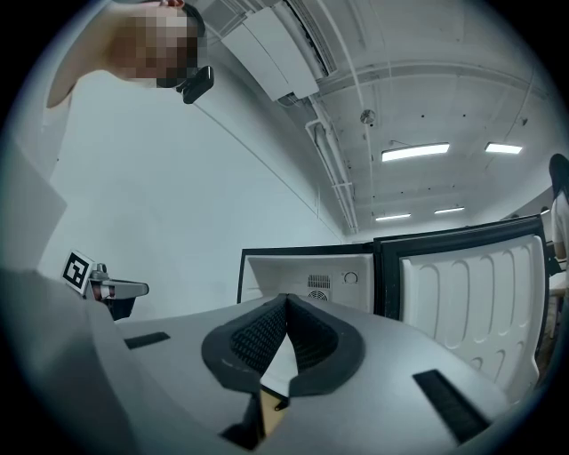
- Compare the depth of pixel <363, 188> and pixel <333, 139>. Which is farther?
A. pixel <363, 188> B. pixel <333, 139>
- A.
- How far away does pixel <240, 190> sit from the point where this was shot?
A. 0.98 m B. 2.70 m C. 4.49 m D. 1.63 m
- A.
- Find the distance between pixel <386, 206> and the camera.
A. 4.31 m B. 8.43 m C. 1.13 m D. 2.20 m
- A.
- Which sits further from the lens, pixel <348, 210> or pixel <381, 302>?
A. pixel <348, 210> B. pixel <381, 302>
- A.
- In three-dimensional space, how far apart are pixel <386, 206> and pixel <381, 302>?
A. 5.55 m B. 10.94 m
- A.
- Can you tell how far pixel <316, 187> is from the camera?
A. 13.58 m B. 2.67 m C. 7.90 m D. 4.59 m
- B.
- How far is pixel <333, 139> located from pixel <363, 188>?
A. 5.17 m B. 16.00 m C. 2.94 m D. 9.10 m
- C.
